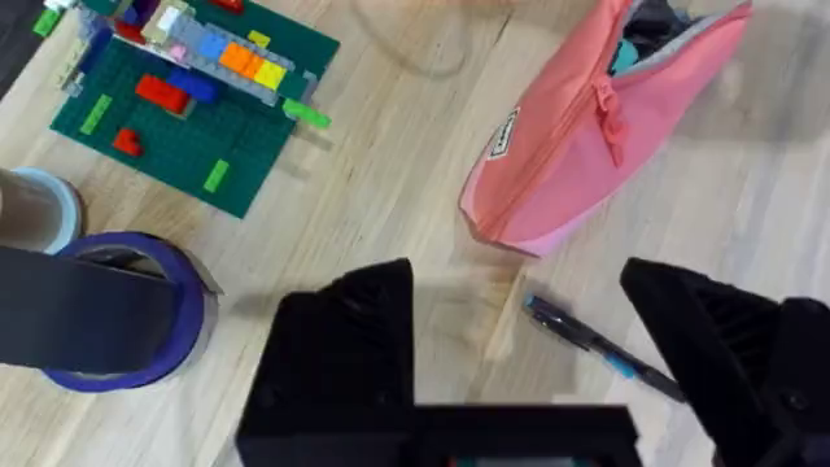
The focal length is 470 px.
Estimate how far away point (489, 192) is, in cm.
32.2
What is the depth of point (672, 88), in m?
0.307
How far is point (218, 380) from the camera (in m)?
0.326
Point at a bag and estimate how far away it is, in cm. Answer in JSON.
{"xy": [571, 144], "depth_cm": 28.5}
